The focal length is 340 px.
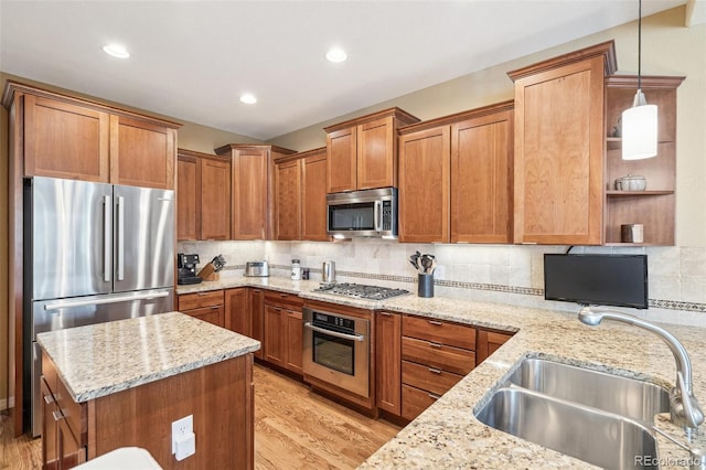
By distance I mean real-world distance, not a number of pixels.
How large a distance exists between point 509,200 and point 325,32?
1.73 m

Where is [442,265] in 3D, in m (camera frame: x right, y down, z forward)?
(0.81, 0.27, 3.07)

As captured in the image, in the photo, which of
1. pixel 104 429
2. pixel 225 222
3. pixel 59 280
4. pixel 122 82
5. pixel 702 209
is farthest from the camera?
pixel 225 222

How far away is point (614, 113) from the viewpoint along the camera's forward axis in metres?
2.23

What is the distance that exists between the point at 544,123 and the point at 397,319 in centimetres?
170

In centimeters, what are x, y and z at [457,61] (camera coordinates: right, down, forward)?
(83, -138, 271)

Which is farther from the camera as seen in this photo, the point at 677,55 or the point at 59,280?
the point at 59,280

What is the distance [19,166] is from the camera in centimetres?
247

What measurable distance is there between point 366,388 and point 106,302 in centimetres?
221

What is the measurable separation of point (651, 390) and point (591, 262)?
1.09 meters

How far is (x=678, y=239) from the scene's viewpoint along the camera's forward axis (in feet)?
6.76

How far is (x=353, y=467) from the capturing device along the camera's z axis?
2.19m

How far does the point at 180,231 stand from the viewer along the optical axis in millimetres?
3734

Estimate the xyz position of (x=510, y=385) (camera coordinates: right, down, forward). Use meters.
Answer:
(0.62, 0.59, 1.33)

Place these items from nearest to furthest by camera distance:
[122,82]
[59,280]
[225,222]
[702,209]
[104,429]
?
[104,429]
[702,209]
[59,280]
[122,82]
[225,222]

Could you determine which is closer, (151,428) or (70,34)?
(151,428)

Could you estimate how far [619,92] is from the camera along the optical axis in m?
2.22

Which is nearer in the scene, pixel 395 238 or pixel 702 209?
pixel 702 209

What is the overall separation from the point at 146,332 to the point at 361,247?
2.31m

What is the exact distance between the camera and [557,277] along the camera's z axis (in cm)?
232

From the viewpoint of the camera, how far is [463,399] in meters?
1.10

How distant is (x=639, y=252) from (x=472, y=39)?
5.92 feet

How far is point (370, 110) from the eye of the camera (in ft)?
12.0
